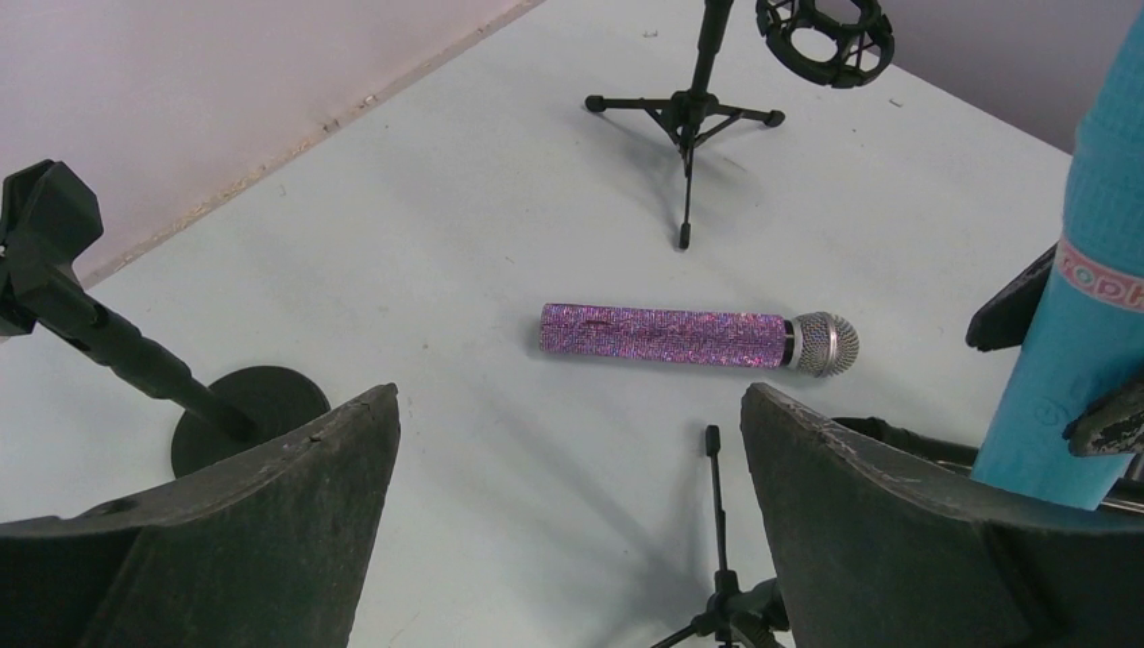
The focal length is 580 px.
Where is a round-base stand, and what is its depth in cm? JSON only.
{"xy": [271, 392], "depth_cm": 42.8}
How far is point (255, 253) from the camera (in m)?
0.51
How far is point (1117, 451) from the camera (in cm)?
14.3
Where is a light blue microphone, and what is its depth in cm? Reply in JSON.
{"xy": [1082, 350], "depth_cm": 14.2}
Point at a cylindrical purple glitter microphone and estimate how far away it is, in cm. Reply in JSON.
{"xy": [752, 340], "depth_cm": 42.8}
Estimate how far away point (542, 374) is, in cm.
45.4
